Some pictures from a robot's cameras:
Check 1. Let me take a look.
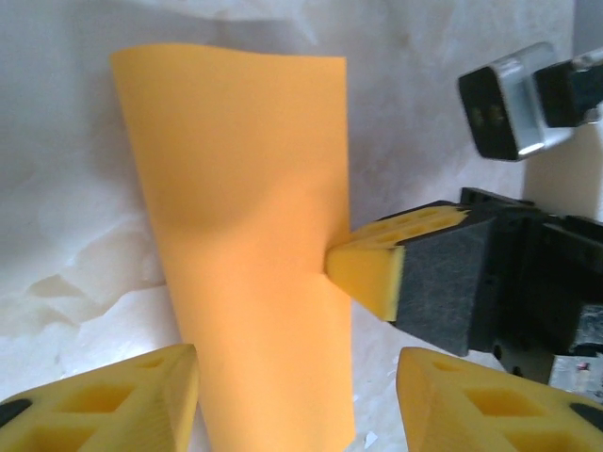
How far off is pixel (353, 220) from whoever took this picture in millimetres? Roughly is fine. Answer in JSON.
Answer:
{"value_mm": 220}
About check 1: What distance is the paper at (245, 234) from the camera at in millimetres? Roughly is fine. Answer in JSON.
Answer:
{"value_mm": 142}
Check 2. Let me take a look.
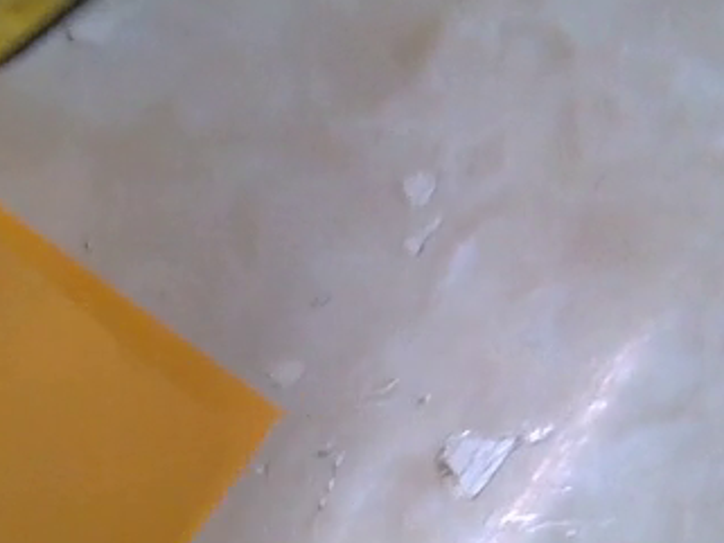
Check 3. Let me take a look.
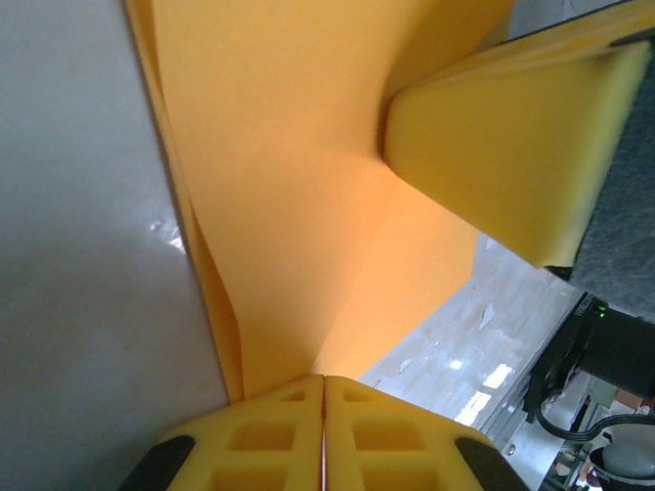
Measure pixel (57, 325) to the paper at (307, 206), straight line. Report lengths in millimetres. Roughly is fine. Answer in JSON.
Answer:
{"value_mm": 43}
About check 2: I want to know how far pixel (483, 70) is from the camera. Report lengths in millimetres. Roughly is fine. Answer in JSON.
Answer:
{"value_mm": 195}
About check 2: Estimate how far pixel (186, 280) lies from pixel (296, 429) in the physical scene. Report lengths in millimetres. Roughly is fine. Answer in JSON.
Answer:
{"value_mm": 36}
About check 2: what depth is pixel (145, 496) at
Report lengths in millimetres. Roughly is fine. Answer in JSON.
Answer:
{"value_mm": 164}
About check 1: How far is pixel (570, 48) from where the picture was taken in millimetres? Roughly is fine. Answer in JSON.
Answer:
{"value_mm": 462}
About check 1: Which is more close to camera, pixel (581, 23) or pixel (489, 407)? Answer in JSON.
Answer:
{"value": "pixel (489, 407)"}
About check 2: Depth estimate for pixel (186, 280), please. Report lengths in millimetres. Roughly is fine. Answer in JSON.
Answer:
{"value_mm": 173}
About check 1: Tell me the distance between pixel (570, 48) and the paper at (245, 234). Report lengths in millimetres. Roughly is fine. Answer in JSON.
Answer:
{"value_mm": 537}
